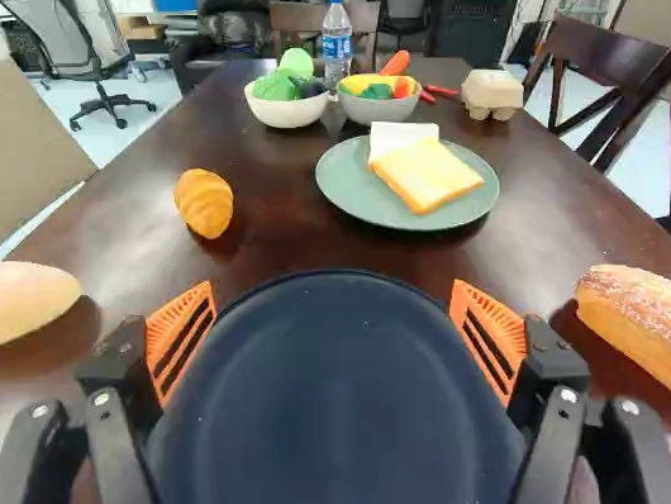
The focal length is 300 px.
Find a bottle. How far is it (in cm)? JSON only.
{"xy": [336, 39], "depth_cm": 63.1}
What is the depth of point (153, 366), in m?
0.122
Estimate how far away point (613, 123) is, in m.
0.585
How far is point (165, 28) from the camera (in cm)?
312.7
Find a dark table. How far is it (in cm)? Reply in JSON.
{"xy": [282, 250], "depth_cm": 34.8}
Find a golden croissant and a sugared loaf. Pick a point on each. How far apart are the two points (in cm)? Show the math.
Golden croissant: at (205, 204), depth ~ 35.8 cm
Sugared loaf: at (657, 332), depth ~ 21.8 cm
Offset across the image ~ 40.5 cm
Depth offset = 35.8 - 21.8 = 14.0 cm
Straight-line distance = sqrt(offset across the image**2 + depth offset**2) = sqrt(40.5**2 + 14.0**2) = 42.9 cm
